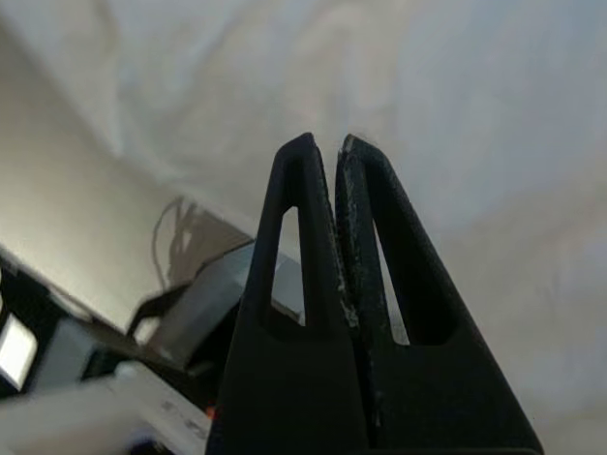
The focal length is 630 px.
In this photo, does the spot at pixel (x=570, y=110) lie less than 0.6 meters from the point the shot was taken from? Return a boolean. true
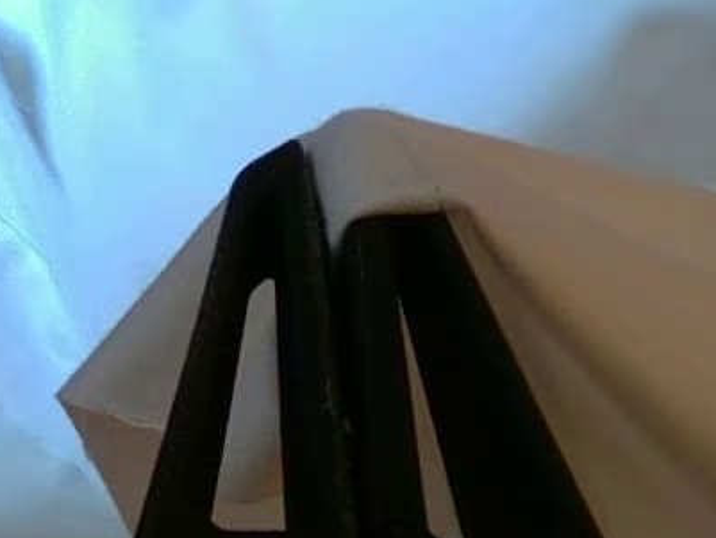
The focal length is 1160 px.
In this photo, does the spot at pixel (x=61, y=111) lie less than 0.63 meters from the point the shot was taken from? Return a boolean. true
